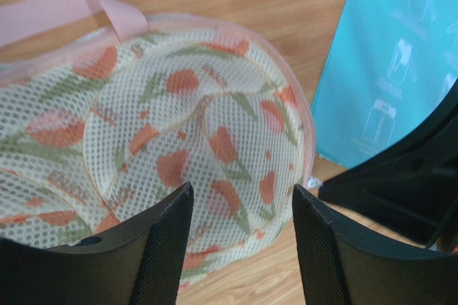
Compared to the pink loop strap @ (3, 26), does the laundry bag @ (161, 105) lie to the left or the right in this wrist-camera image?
right
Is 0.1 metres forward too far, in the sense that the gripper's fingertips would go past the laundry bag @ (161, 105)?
yes
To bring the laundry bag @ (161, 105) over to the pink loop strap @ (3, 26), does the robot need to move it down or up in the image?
up
